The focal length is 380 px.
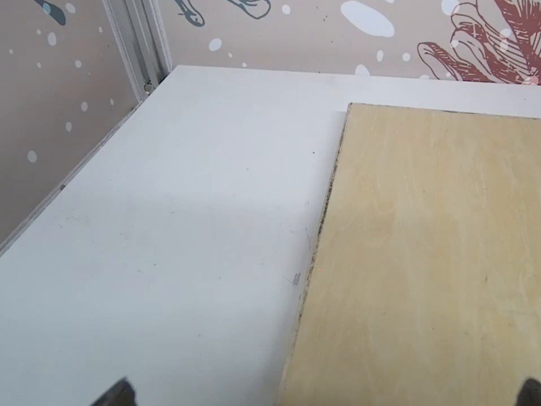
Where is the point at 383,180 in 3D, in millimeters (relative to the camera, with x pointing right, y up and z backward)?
(81, 15, -260)

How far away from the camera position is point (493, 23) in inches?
14.96

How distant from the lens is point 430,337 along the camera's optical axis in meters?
0.180

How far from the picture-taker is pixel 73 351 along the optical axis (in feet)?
0.755

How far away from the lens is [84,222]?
0.987ft

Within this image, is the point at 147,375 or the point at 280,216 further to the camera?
the point at 280,216

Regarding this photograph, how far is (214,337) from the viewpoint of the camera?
0.223 meters

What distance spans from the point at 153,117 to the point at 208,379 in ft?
0.866

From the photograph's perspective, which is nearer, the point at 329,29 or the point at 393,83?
the point at 393,83

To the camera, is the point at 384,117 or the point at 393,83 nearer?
the point at 384,117

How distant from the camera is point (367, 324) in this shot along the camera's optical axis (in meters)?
0.190

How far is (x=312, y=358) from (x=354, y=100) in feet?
0.878

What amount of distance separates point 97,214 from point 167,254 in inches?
2.89

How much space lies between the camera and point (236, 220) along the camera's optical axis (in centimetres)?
28.5

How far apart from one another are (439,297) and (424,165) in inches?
4.13

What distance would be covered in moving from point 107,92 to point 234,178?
0.238 meters

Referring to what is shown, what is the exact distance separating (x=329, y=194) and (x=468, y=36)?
0.936 feet

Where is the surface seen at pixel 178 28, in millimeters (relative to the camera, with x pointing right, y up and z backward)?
(-110, 203, -480)

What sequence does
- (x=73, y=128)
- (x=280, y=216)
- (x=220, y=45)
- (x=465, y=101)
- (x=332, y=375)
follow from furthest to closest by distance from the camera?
(x=220, y=45), (x=73, y=128), (x=465, y=101), (x=280, y=216), (x=332, y=375)

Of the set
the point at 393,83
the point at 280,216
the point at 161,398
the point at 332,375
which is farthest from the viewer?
the point at 393,83

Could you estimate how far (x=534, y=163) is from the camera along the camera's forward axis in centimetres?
25.3

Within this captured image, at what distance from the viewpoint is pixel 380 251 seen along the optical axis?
0.219 meters

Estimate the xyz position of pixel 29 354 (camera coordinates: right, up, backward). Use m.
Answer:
(-0.128, -0.076, -0.233)
